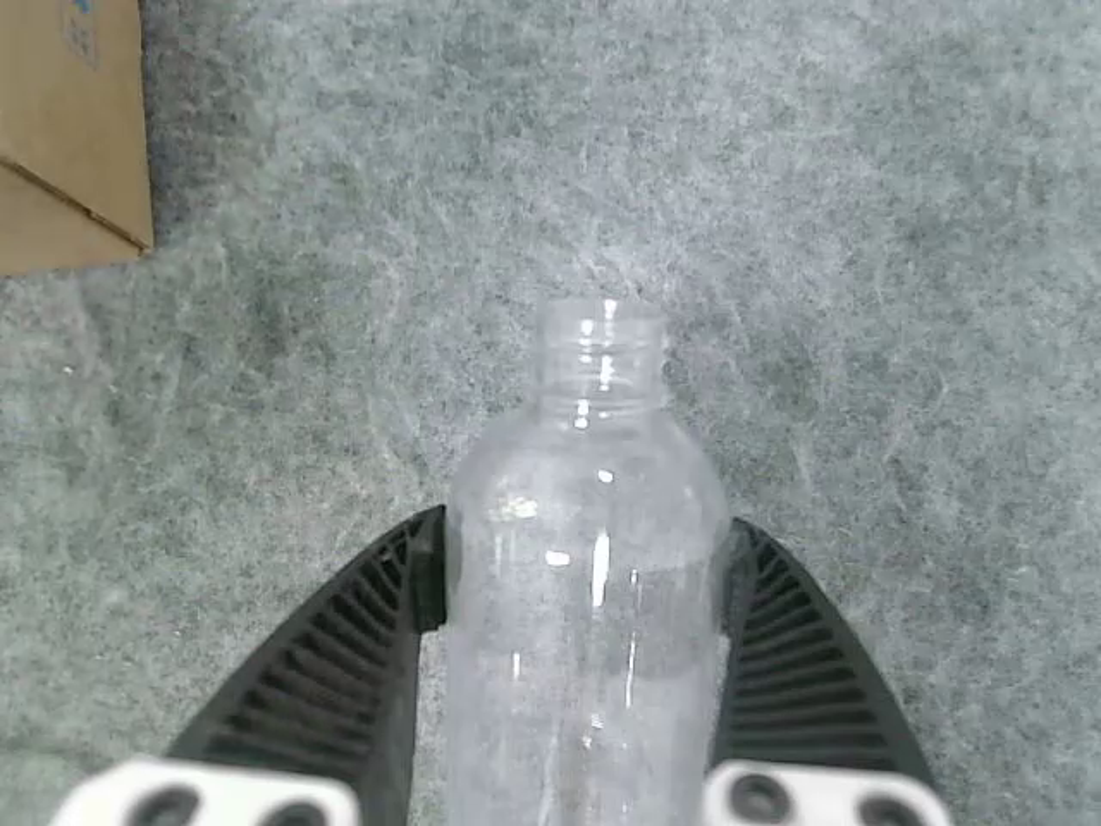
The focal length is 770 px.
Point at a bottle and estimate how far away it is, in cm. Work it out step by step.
Location: (590, 517)
Edge pixels: (447, 561), (719, 565)
Span in pixels = √((719 − 447)² + (565 − 561)²) = 272 px
Physical span ≈ 4.7 cm
Distance = focal length × physical span ÷ span in pixels = 770 × 4.7 ÷ 272 = 13.3 cm
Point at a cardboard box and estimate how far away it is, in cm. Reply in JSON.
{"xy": [74, 167], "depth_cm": 15.1}
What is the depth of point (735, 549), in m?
0.135
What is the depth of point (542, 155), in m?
0.185
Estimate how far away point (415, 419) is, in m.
0.178
